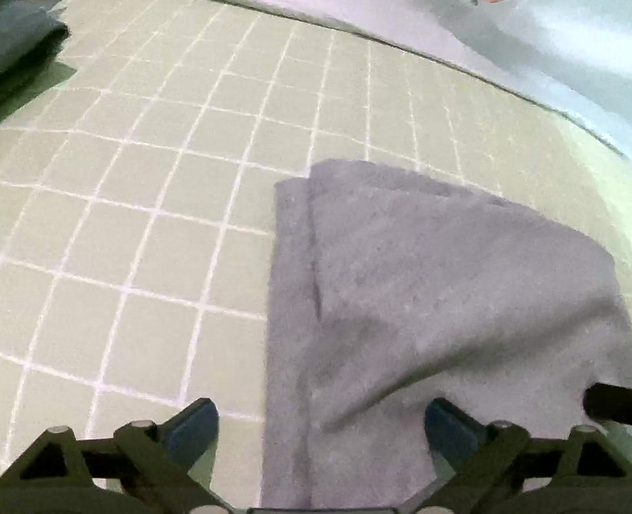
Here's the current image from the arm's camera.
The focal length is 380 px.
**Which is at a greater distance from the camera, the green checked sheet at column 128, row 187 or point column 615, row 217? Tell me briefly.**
point column 615, row 217

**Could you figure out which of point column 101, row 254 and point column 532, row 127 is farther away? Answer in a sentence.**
That's point column 532, row 127.

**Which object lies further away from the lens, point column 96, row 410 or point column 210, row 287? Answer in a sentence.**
Point column 210, row 287 is deeper.

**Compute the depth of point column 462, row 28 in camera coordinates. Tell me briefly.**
0.361 m or so.

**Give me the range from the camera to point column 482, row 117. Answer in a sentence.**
It's roughly 0.317 m from the lens.

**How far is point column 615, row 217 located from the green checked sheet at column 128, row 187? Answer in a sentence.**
I get 0.450 m.

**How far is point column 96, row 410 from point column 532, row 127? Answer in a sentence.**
It comes to 0.442 m.

